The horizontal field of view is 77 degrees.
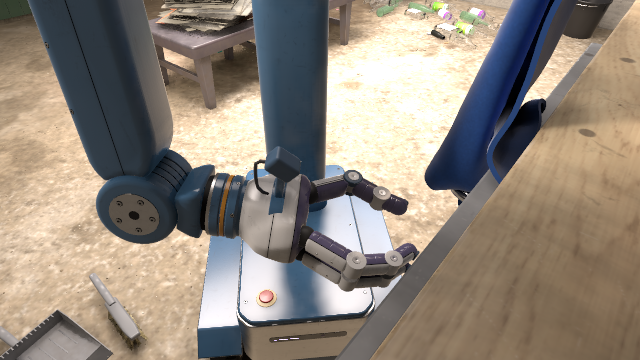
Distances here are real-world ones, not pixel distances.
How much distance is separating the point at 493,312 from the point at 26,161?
211.7 cm

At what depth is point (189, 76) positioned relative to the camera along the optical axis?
2.135 m

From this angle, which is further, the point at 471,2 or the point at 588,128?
the point at 471,2

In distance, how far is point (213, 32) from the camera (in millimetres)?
2044

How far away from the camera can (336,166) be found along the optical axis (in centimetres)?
131.9

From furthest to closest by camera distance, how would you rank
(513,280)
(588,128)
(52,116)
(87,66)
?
1. (52,116)
2. (588,128)
3. (87,66)
4. (513,280)

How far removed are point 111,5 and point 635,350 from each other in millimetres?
355

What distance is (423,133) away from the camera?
1.985m

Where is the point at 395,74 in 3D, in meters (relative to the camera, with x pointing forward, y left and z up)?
(2.508, -0.471, 0.658)

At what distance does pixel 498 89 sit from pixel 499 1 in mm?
3841

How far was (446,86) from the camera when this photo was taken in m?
2.386

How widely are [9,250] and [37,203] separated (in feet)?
0.794

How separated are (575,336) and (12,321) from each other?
57.72 inches

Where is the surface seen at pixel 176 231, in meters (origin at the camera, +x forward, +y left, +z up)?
(1.464, 0.522, -0.187)

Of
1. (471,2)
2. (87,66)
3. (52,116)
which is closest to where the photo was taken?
(87,66)

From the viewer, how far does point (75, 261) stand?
1.355 meters

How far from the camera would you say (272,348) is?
96.3 cm

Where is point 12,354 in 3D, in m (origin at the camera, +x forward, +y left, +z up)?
(1.078, 0.824, -0.468)

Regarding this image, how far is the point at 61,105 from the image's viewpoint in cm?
218.1

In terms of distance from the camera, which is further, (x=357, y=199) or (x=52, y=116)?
(x=52, y=116)

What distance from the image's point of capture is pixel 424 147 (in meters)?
1.891

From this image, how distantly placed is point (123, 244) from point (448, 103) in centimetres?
174.4

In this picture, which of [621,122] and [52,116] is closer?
[621,122]
